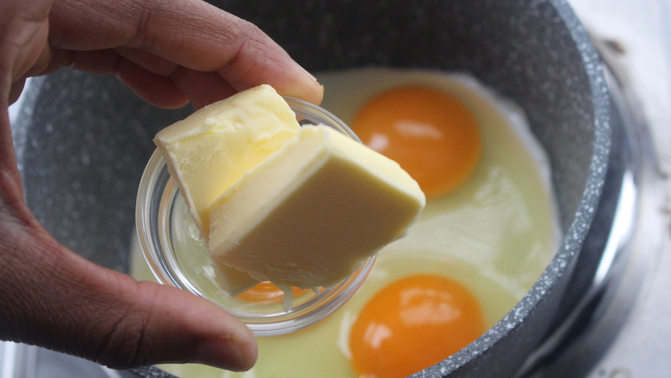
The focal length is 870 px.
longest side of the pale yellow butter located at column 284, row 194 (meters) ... 0.06
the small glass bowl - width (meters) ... 0.06
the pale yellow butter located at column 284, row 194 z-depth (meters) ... 0.19
